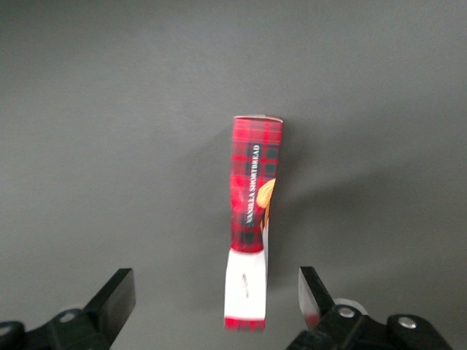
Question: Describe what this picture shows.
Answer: A narrow red tartan and white shortbread package lies on a plain grey surface, with two black gripper fingers reaching in from the bottom of the view.

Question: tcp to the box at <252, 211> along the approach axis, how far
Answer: 3.4 inches

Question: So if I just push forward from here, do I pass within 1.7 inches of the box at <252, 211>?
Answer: Yes

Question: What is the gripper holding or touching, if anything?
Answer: The gripper isn't holding anything; its fingers are open and empty.

